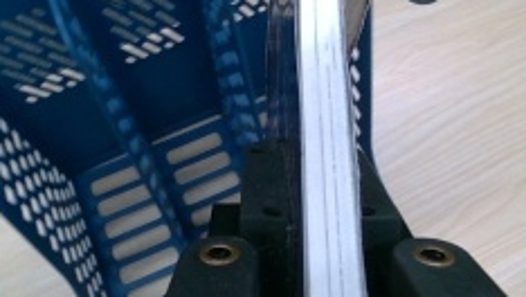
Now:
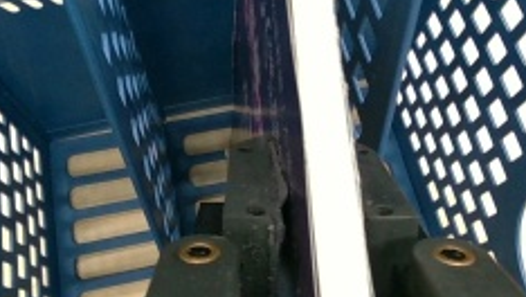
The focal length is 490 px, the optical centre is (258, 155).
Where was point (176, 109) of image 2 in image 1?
[157, 135]
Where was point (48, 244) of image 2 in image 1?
[90, 240]
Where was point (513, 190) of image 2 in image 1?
[363, 137]
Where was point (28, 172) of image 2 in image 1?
[68, 195]
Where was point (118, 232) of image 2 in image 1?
[135, 225]
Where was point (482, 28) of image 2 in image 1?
hidden
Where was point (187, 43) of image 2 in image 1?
[154, 91]
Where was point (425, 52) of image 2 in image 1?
hidden
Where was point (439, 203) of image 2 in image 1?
hidden
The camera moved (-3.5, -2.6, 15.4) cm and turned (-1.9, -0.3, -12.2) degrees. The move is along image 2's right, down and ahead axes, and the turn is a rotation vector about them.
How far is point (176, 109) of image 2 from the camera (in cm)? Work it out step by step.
Match in image 1: (157, 135)
Lens distortion: small
Without the rotation = (157, 135) rotated by (1.9, 0.3, 12.2) degrees = (168, 98)
Shift in y = 98 - 109 = -11 px
Pixels from centre = 98 - 155 = -57 px
Depth = (focal length · move down - pixels from centre · move ahead) / shift = (490 · (-2.6) - (-57) · 15.4) / (-11) = (-1274 - (-877.8)) / (-11) = -396.2 / (-11) = 36.0 cm
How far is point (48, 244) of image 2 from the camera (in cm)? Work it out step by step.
Match in image 1: (90, 240)
Lens distortion: small
Without the rotation = (90, 240) rotated by (1.9, 0.3, 12.2) degrees = (81, 186)
Shift in y = 186 - 244 = -58 px
Pixels from centre = 186 - 155 = 31 px
Depth = (focal length · move down - pixels from centre · move ahead) / shift = (490 · (-2.6) - 31 · 15.4) / (-58) = (-1274 - 477.4) / (-58) = -1751.4 / (-58) = 30.2 cm
